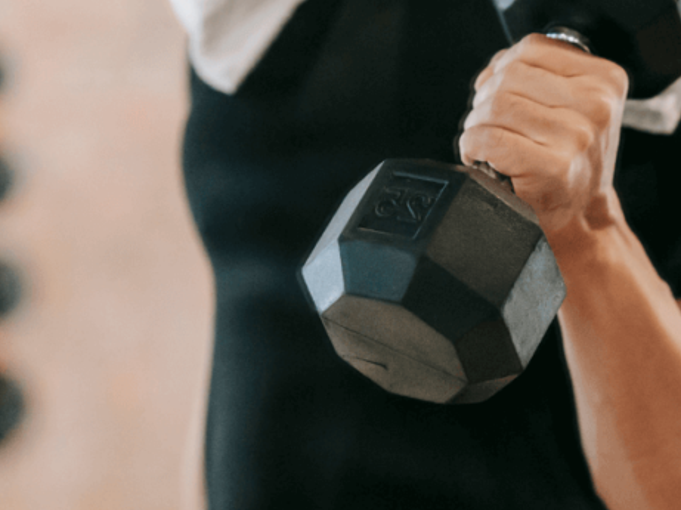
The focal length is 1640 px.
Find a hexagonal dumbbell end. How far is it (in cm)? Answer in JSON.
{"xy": [435, 281], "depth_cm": 92.3}
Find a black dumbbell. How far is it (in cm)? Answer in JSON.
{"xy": [466, 228], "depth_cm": 92.3}
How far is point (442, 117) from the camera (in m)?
1.18
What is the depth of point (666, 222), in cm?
116.9
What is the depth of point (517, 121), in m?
0.97
